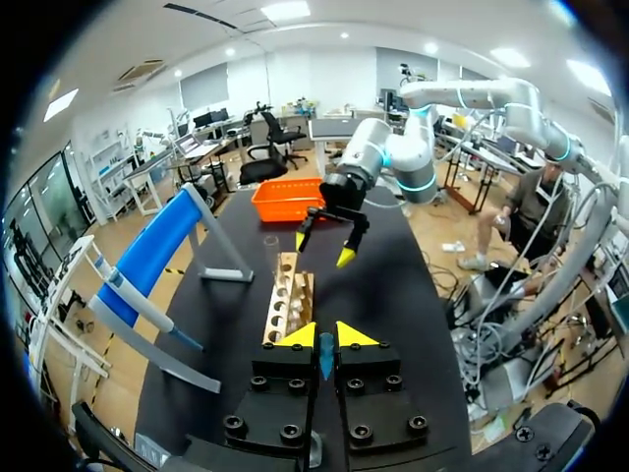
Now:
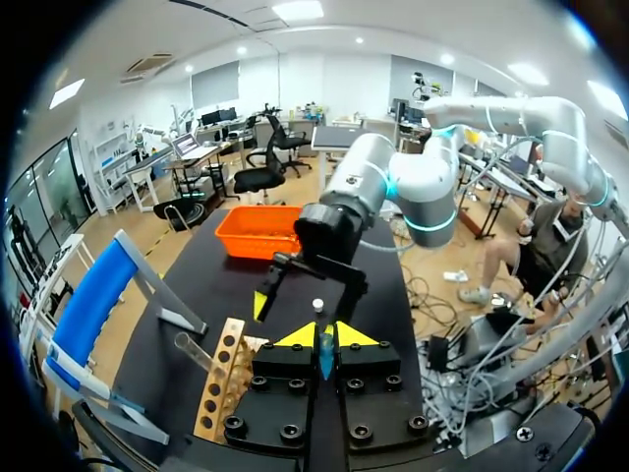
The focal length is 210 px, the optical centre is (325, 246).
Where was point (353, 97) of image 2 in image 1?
[341, 90]
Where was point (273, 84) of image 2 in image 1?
[262, 82]
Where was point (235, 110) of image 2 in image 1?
[226, 111]
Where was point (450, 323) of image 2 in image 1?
[452, 288]
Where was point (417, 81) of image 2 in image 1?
[403, 71]
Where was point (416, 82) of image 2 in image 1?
[402, 72]
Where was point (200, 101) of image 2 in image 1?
[190, 105]
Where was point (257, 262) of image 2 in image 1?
[288, 223]
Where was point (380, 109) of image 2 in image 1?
[369, 100]
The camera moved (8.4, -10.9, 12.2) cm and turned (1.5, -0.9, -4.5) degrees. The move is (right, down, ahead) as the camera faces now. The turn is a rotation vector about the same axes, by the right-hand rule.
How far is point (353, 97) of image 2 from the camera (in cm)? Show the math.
In image 1: (341, 90)
Lens distortion: too large to triangulate
Depth ≈ 389.9 cm
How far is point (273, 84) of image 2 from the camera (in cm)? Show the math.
In image 1: (262, 82)
Lens distortion: too large to triangulate
Depth ≈ 376.0 cm
